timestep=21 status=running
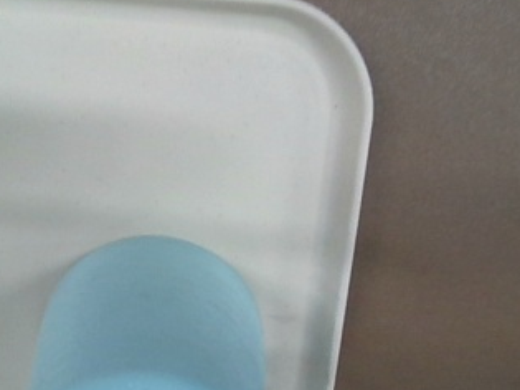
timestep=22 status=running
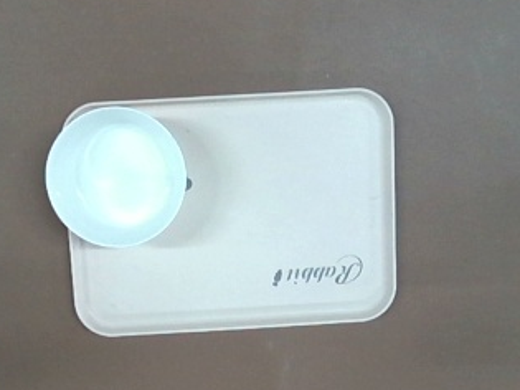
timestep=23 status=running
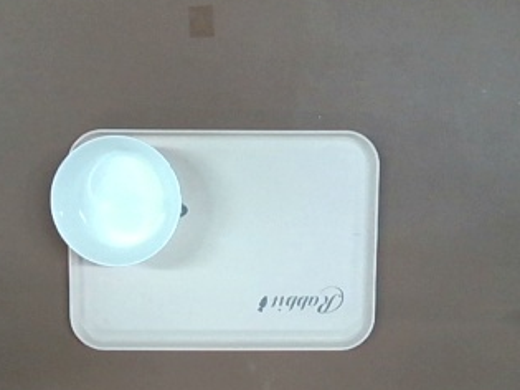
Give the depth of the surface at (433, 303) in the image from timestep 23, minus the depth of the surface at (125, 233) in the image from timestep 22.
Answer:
4.2 in.
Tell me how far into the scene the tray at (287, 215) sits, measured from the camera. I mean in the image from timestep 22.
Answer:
Approx. 23.9 in.
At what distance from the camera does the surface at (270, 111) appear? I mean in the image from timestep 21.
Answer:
Approx. 8.0 in.
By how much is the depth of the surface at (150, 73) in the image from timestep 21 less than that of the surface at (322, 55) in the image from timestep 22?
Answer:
15.9 in.
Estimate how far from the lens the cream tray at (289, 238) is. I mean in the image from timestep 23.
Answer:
Approx. 25.3 in.
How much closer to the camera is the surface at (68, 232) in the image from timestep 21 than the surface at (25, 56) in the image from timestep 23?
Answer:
16.0 in.
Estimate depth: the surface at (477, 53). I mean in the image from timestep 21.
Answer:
Approx. 8.3 in.
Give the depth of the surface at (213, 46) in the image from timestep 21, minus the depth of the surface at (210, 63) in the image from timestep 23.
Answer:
-16.9 in.
